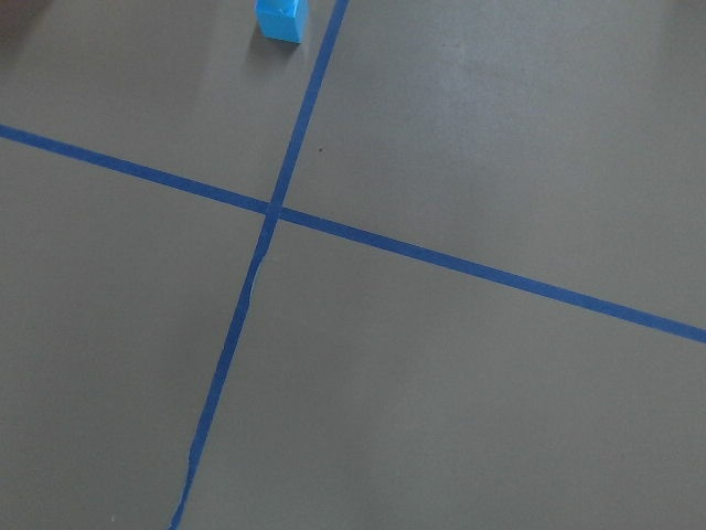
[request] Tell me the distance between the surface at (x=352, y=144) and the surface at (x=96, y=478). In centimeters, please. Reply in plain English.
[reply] Taking depth into account, the surface at (x=352, y=144) and the surface at (x=96, y=478) are 32.3 centimeters apart.
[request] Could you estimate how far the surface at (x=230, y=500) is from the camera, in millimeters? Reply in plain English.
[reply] The camera is separated from the surface at (x=230, y=500) by 382 millimeters.
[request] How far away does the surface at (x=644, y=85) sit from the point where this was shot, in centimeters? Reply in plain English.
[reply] The camera is separated from the surface at (x=644, y=85) by 40.4 centimeters.
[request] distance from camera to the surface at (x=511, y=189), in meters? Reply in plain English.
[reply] The depth of the surface at (x=511, y=189) is 0.399 meters.
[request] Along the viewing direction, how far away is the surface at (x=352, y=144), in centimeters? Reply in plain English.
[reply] The camera is separated from the surface at (x=352, y=144) by 40.4 centimeters.
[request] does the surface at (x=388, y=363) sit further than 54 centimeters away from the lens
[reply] no
